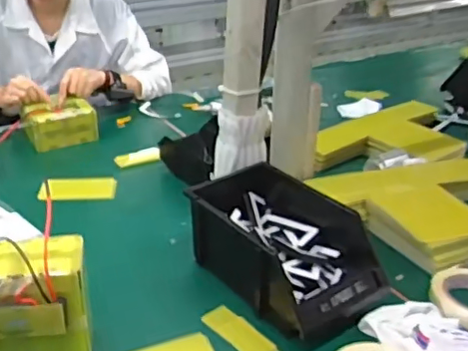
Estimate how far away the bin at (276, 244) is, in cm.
78.8
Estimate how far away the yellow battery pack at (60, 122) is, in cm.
124.3
